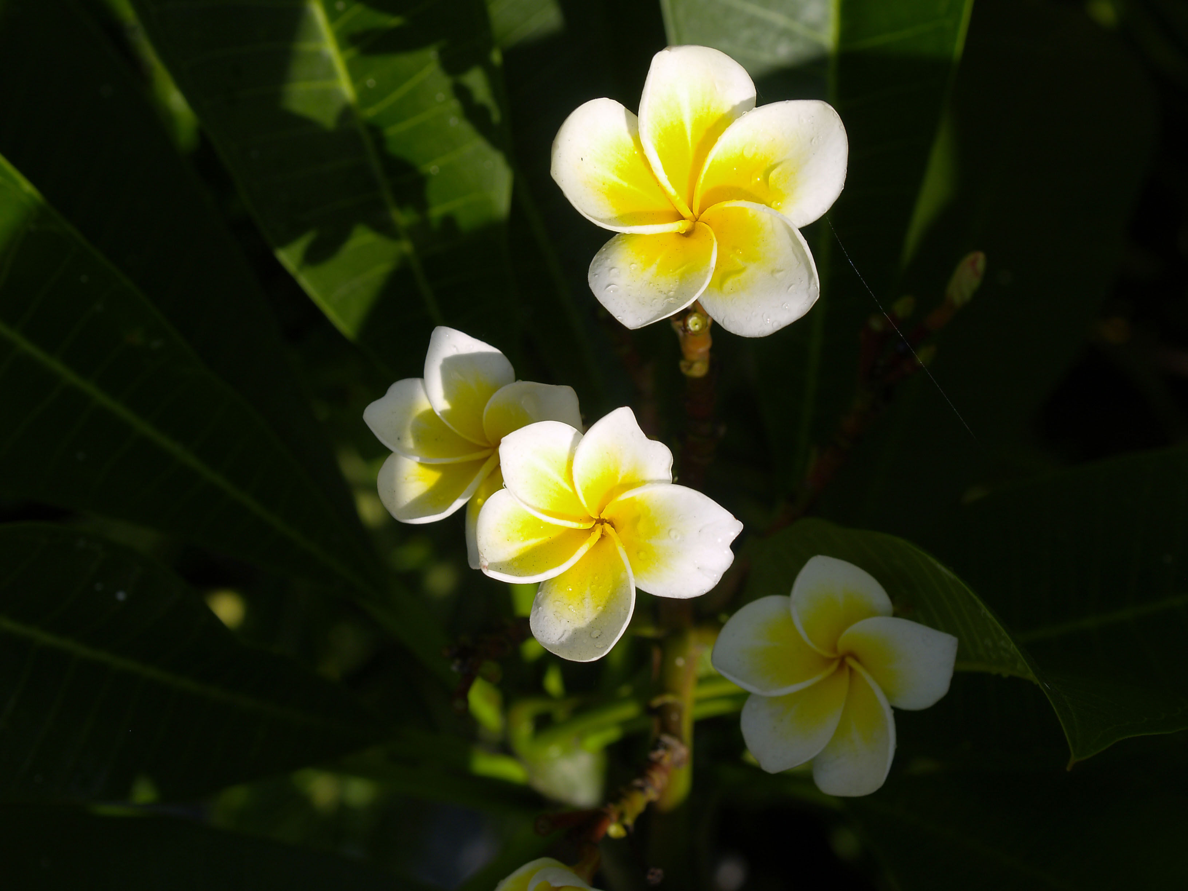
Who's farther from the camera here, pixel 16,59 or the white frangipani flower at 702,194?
It would be pixel 16,59.
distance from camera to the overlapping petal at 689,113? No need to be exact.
I'd estimate 0.28 m.
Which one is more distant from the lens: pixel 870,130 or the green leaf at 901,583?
I'd go with pixel 870,130.
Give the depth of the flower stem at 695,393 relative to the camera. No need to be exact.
It's 0.30 m away.
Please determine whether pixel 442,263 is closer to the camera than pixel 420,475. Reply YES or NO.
NO
